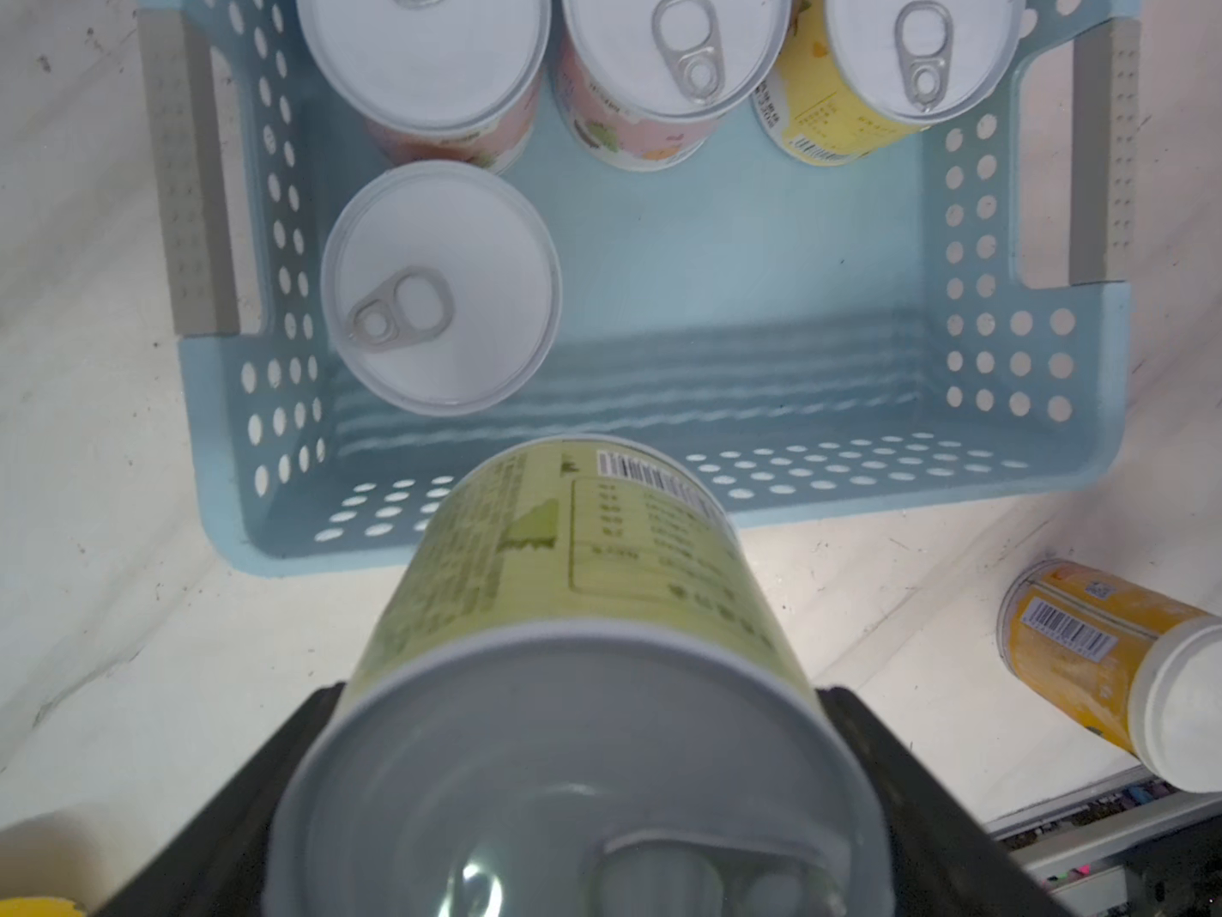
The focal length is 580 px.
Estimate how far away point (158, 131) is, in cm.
15.1
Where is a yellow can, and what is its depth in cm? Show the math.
Pixel: (1149, 668)
Edge pixels: (1100, 735), (1187, 604)
Size in pixels = sqrt((1187 - 1100)^2 + (735 - 604)^2) = 157 px
Real size ≈ 6.3 cm
Distance from the camera = focal length * real size / size in pixels = 580 * 6.3 / 157 = 23.3 cm
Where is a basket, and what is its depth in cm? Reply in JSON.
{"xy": [806, 331], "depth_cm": 26.8}
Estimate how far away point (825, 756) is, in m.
0.07
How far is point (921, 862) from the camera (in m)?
0.07
